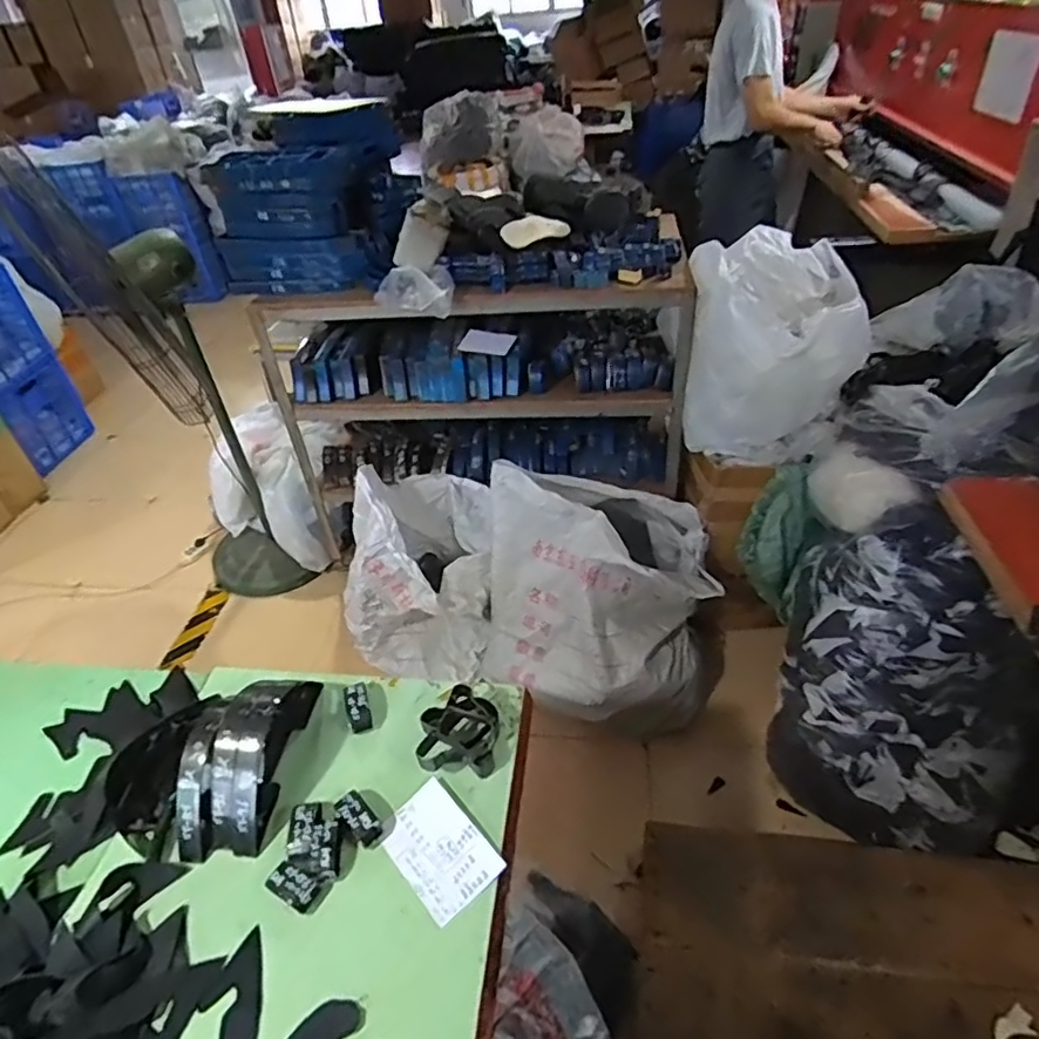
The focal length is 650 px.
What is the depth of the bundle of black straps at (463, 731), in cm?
94.0
